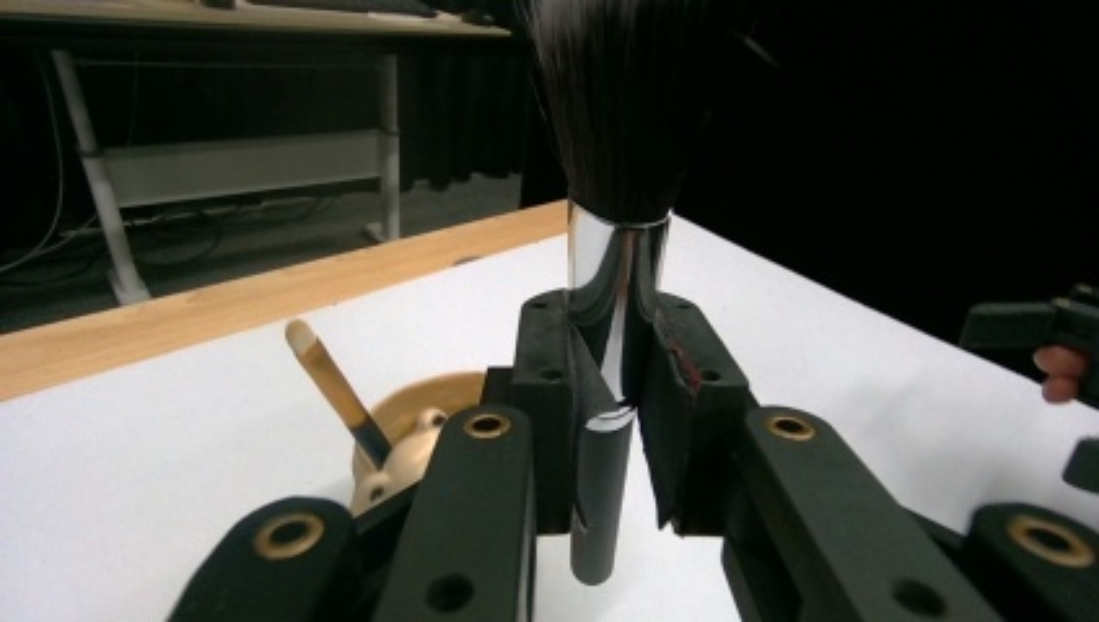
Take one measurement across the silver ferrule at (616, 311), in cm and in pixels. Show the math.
Actual size ≈ 1.4 cm
Endpoints: (567, 304), (652, 316)
Size in pixels = √((652 - 567)² + (316 - 304)²) = 86 px
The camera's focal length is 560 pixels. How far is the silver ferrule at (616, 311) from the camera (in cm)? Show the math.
Depth = focal length · actual size / size in pixels = 560 · 1.4 / 86 = 9.1 cm
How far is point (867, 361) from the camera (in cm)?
44.0
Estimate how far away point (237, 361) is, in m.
0.341
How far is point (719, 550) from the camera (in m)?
0.278
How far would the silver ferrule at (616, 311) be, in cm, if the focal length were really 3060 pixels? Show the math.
Depth = focal length · actual size / size in pixels = 3060 · 1.4 / 86 = 49.8 cm
